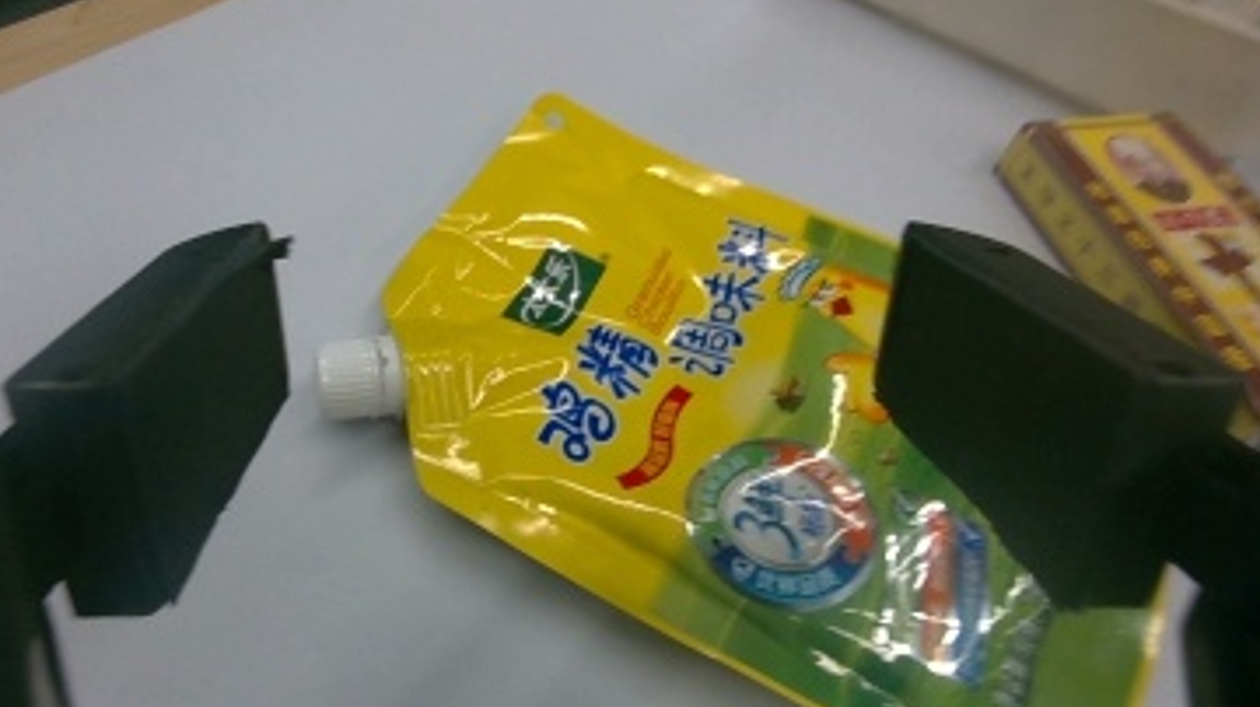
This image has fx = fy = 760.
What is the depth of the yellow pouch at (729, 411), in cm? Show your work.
Actual span ≈ 20.0 cm
Edge pixels: (415, 245), (1149, 632)
Apparent span = sqrt((1149 - 415)^2 + (632 - 245)^2) = 830 px
Distance = focal length * actual span / apparent span = 760 * 20.0 / 830 = 18.3 cm
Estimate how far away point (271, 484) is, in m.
0.193
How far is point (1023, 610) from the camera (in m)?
0.162
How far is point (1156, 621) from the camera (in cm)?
16.2
